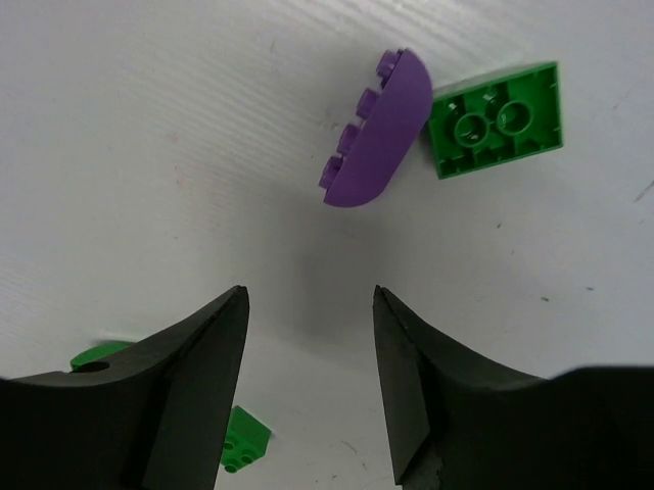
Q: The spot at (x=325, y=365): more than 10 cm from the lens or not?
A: yes
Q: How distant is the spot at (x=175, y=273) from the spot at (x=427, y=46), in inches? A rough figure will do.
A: 7 in
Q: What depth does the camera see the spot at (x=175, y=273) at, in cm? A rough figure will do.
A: 22 cm
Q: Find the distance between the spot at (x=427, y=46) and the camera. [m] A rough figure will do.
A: 0.16 m
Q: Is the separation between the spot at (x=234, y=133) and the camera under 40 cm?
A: yes
